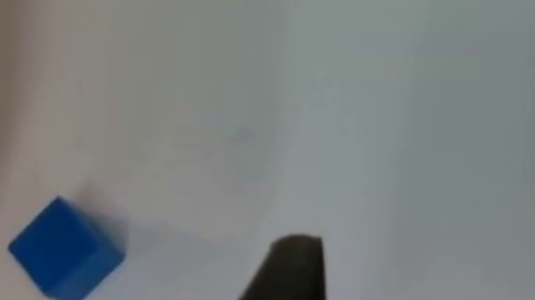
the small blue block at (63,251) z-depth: 36.0 cm.
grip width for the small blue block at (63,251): 3.8 cm.
